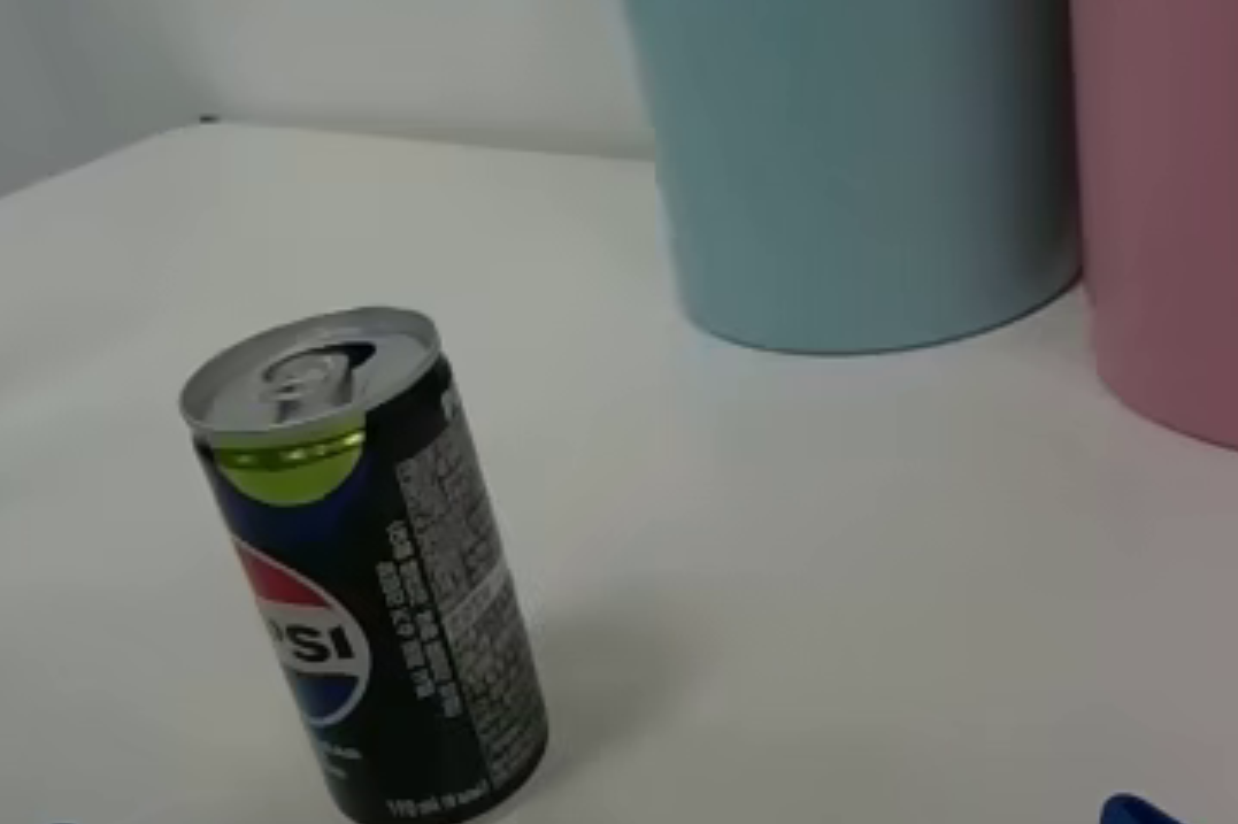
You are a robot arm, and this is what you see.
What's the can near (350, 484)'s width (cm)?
5.0 cm
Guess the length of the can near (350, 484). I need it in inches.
4.4 in
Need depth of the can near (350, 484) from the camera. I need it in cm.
24.9 cm
